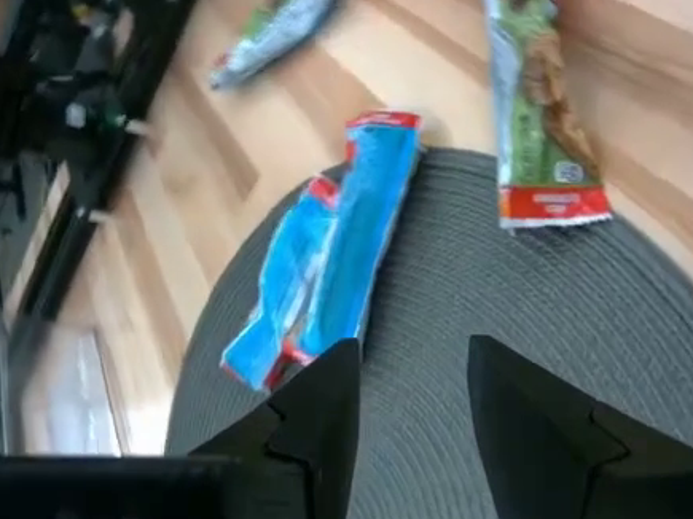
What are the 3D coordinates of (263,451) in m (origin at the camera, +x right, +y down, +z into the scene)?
(-0.010, 0.023, 0.060)

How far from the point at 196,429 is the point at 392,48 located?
0.268 m

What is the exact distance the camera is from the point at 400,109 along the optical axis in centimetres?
26.1

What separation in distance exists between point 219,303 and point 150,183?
17.7 centimetres

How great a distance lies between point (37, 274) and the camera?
0.612 metres

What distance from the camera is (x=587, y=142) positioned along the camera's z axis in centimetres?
18.8

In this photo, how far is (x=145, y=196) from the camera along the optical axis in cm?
47.2

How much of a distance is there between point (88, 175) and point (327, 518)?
1.747 ft

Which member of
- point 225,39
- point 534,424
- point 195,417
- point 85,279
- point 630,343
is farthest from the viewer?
point 85,279

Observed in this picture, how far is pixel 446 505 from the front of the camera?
0.204 metres

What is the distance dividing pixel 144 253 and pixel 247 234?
0.158 m

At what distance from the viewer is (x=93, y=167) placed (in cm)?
51.8

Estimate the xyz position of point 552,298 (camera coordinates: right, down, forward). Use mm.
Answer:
(77, 15, 189)

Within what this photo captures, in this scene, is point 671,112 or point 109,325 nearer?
point 671,112

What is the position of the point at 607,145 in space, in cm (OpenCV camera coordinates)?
(9.5, -4.1, 18.3)

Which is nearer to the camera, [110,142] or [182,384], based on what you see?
[182,384]

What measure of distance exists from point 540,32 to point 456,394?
142 millimetres

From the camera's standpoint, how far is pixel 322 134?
30.4cm

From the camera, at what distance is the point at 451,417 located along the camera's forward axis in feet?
0.690

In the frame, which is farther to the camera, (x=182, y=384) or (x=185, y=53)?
(x=185, y=53)

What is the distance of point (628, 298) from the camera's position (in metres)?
0.170

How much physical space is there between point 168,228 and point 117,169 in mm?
132

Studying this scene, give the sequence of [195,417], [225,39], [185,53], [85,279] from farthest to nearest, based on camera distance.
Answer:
1. [85,279]
2. [185,53]
3. [225,39]
4. [195,417]
